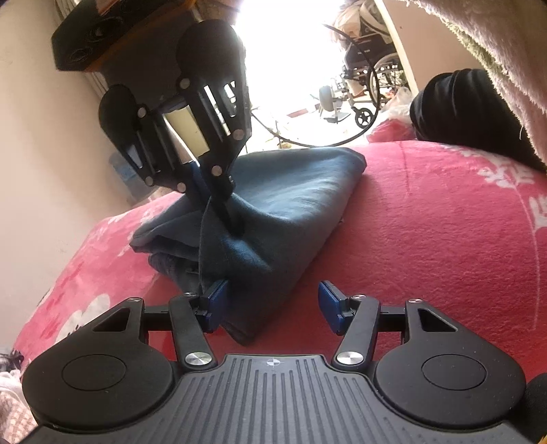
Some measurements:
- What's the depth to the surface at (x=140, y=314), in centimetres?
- It's 7.7 cm away.
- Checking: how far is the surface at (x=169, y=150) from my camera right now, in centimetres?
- Roughly 15.4 cm from the viewpoint.
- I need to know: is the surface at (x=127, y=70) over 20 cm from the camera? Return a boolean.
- False
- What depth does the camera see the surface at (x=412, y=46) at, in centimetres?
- Approximately 80.1 cm.
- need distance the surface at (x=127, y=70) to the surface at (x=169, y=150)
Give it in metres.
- Around 0.071 m.
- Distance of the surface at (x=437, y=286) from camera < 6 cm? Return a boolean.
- False
